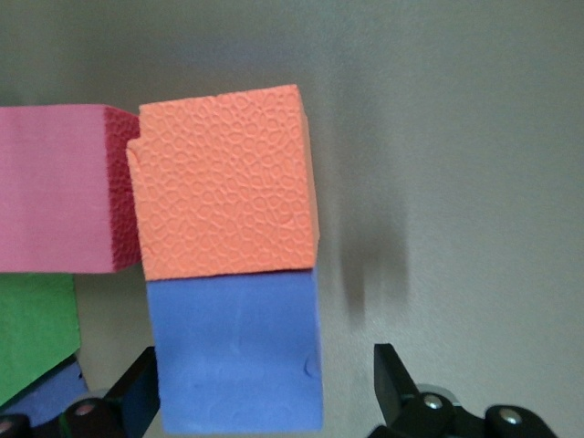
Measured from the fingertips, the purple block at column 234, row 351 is 0.046 metres away.
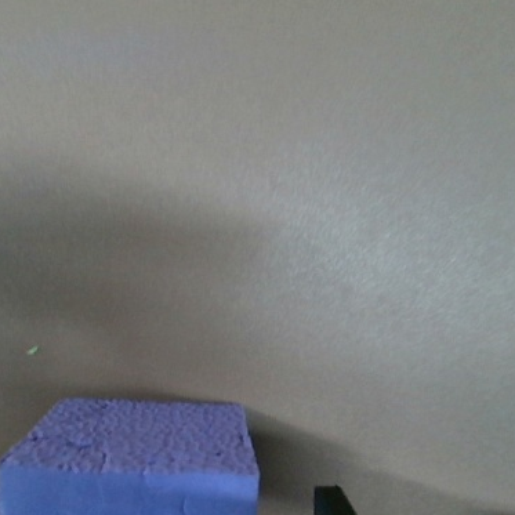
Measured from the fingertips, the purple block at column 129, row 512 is 0.048 metres away.
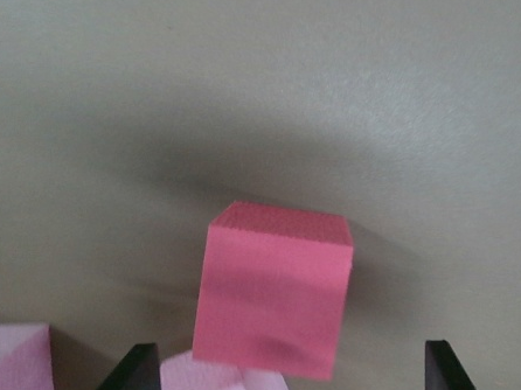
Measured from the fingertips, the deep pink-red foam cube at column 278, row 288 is 0.023 metres away.
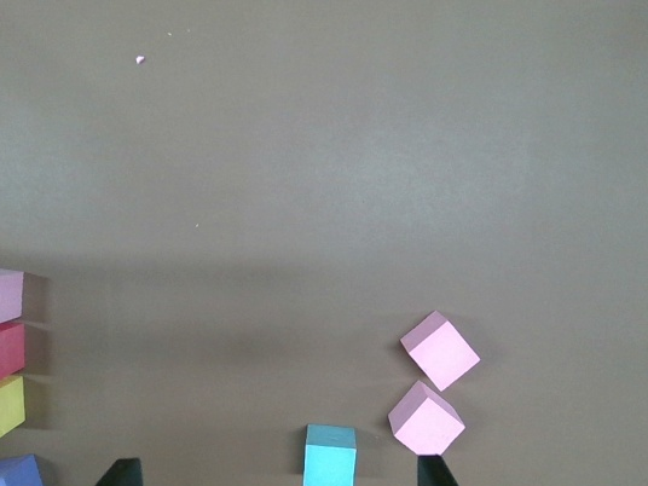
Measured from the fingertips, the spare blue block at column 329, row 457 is 0.425 metres away.
